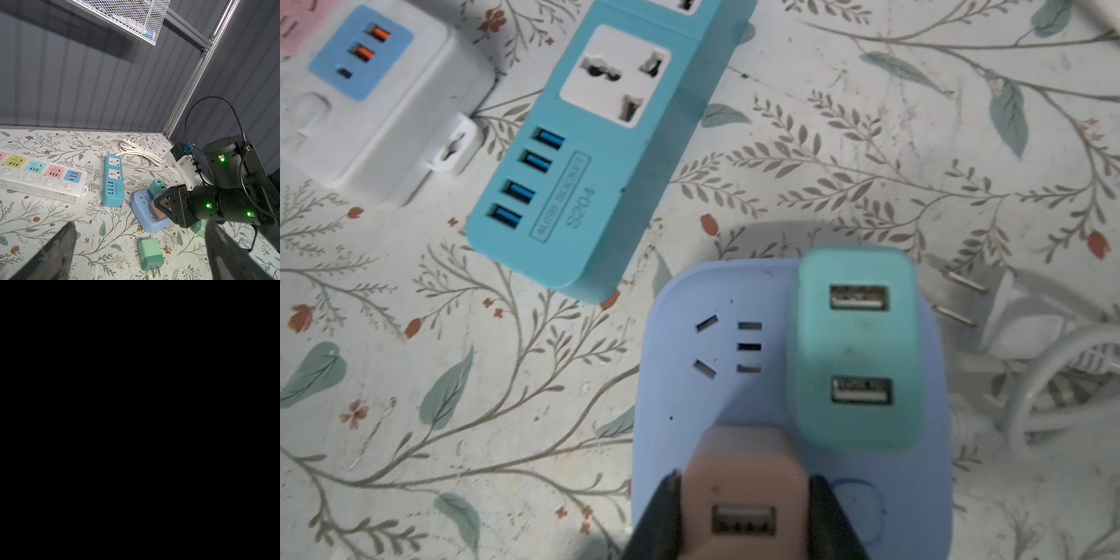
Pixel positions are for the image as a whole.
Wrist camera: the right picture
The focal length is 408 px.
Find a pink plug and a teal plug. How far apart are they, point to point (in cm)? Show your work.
Pink plug: at (741, 514), depth ≈ 7.9 cm
Teal plug: at (856, 352), depth ≈ 8.5 cm
Difference across the image ≈ 3.7 cm
Depth difference = 8.5 − 7.9 = 0.6 cm
Straight-line distance = √(difference across the image² + depth difference²) = √(3.7² + 0.6²) = 3.7 cm
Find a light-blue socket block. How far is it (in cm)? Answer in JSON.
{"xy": [726, 352], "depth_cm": 13.1}
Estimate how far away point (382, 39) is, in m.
0.170
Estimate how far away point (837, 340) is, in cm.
8.6
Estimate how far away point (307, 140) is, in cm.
16.0
